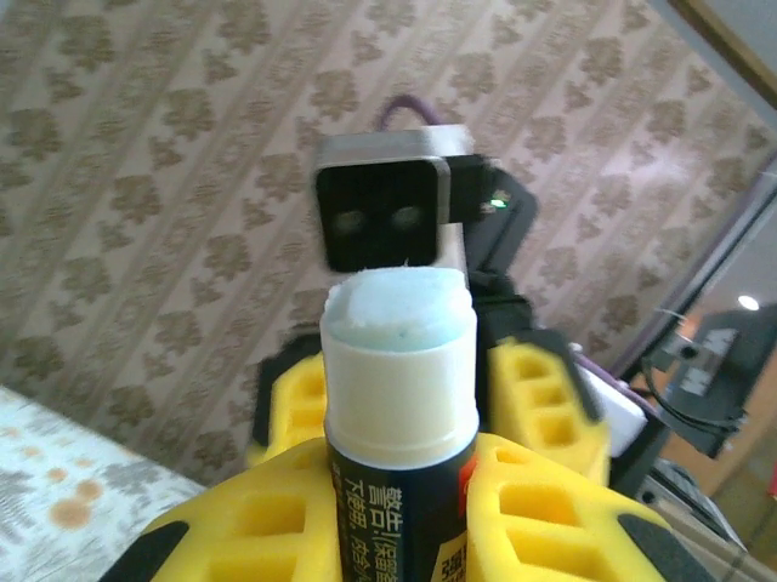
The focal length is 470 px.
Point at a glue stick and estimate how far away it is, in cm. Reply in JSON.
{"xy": [397, 326], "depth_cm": 6.4}
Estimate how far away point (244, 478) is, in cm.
7.6
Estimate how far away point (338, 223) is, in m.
0.155
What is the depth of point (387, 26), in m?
0.635
